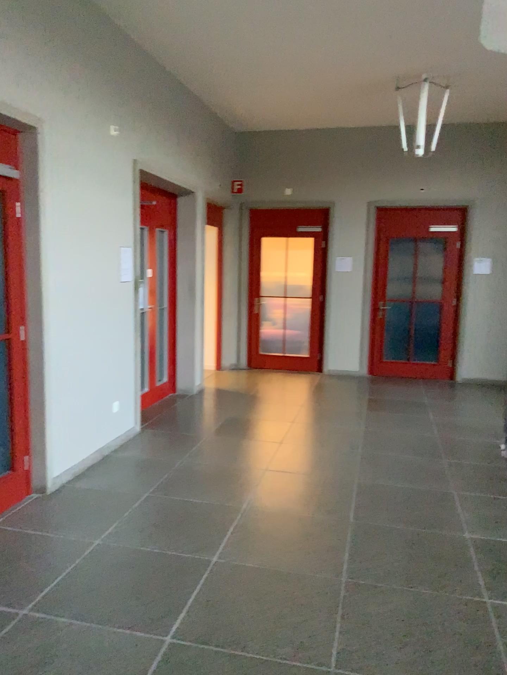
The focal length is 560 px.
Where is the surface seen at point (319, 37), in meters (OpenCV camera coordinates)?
(0.55, -2.42, 4.62)

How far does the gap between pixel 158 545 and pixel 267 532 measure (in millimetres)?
638

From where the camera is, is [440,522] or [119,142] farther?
[119,142]

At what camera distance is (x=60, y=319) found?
3.98 metres

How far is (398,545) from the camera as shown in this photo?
3215 millimetres

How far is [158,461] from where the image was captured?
4.46 m

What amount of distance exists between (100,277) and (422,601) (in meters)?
3.27

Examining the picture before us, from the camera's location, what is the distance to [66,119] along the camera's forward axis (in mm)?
3887

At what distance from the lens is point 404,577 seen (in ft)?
9.48

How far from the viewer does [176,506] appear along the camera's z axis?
3.64 m

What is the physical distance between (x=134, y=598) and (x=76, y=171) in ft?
9.53

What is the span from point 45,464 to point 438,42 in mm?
4445

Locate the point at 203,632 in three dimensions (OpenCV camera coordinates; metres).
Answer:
(-0.21, 1.31, 2.42)

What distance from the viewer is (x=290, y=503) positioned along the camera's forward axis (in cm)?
372

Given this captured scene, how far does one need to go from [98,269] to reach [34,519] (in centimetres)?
198

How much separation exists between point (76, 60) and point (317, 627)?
390 cm

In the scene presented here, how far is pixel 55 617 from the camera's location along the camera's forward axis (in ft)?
8.16

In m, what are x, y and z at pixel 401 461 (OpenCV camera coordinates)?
(1.21, 1.07, 4.57)

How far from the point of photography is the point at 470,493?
13.0 feet
